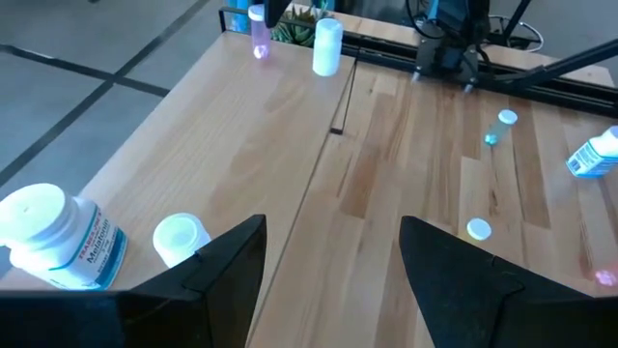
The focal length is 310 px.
Would a student be correct in claiming the camera is closer to the pink-capped bottle @ column 261, row 32 than to the white cap @ column 181, row 236?
=> No
Turn this photo 90° to the right: does the white-capped medicine bottle @ column 63, row 238 end up above or below the white cap @ column 181, row 236?
=> Above
Is the pink-capped bottle @ column 261, row 32's pixel column index in the image higher than the white-capped medicine bottle @ column 63, row 238's?
=> Yes
Gripper's leading side when heading for the pink-capped bottle @ column 261, row 32, camera view: left or right?
=> Left
If you faced the camera, which of your ears, right or left, would be farther from the white cap @ column 181, row 236?
=> Left
With depth measured from the camera, does `depth(the pink-capped bottle @ column 261, row 32) > depth(the white cap @ column 181, row 236)` hold?
=> Yes
